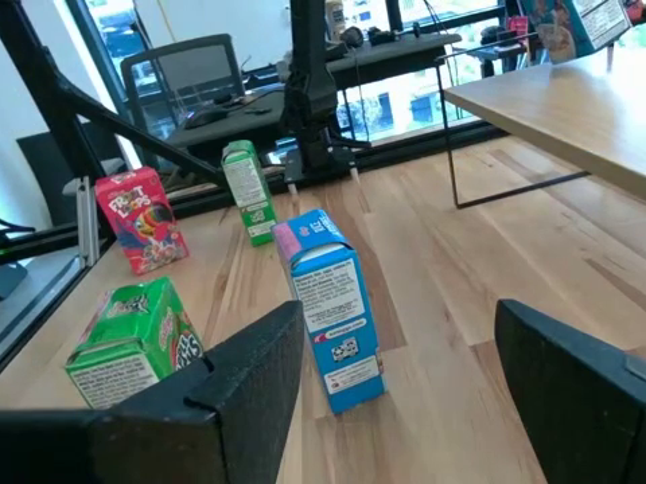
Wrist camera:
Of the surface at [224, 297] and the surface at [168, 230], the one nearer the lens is the surface at [224, 297].
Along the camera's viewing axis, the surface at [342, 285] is 10 inches out.
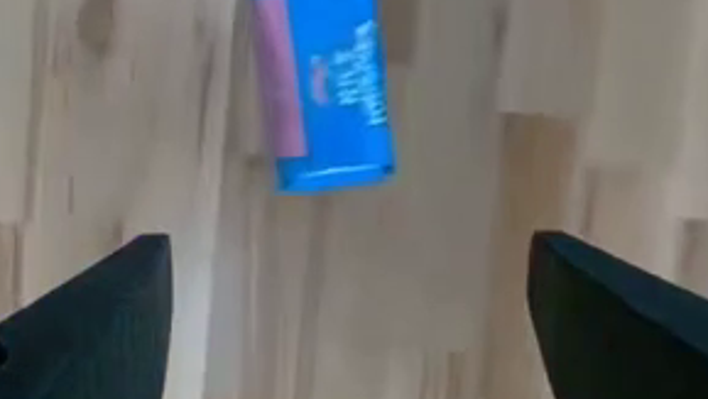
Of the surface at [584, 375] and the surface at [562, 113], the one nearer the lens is the surface at [584, 375].
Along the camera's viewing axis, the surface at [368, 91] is 10 inches out.
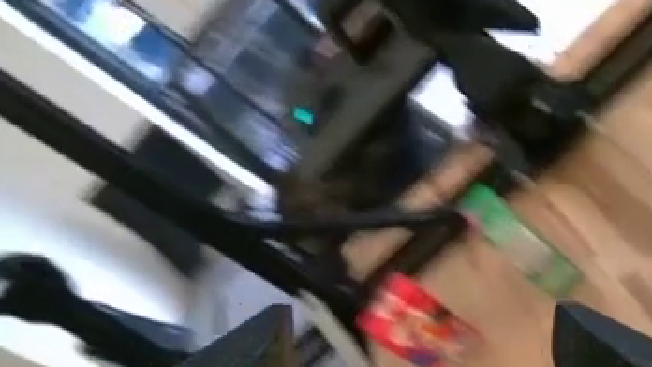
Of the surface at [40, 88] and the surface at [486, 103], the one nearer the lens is the surface at [486, 103].
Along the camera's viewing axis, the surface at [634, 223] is 24 inches out.
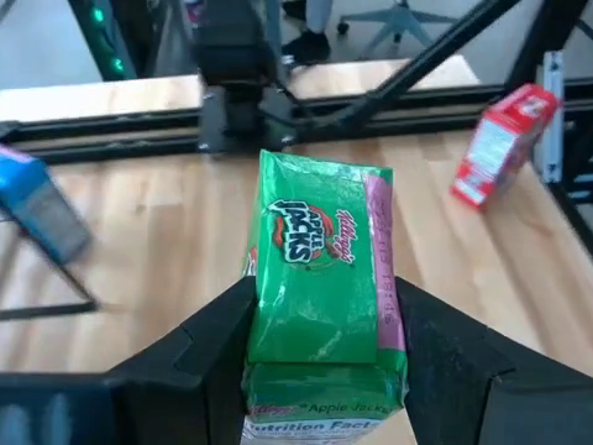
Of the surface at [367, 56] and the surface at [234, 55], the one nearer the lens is the surface at [234, 55].
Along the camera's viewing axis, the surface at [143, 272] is 17 inches out.
